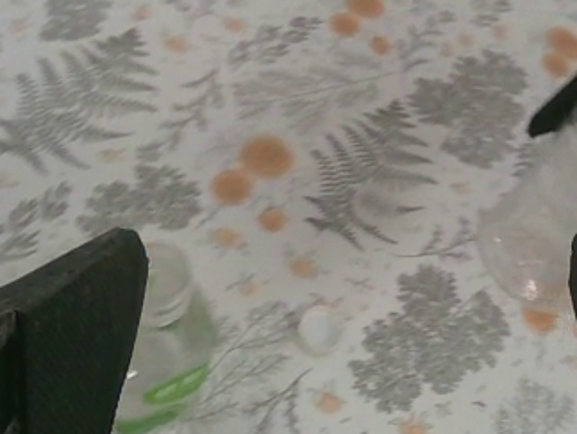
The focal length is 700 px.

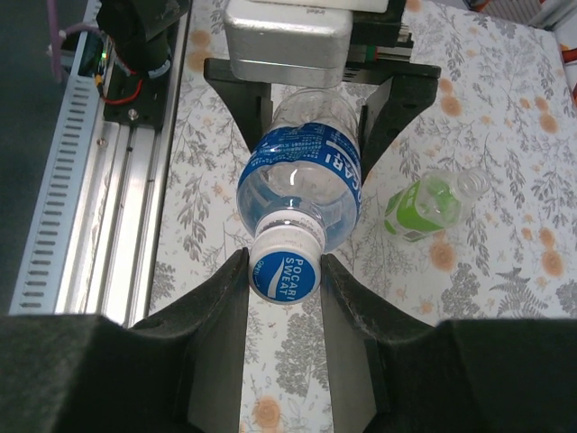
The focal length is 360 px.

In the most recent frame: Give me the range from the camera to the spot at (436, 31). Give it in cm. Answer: ~64 centimeters.
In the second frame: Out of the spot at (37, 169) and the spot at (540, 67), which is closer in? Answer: The spot at (37, 169).
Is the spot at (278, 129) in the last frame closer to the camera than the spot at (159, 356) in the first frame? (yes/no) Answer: Yes.
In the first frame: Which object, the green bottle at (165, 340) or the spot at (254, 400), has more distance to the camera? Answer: The spot at (254, 400).
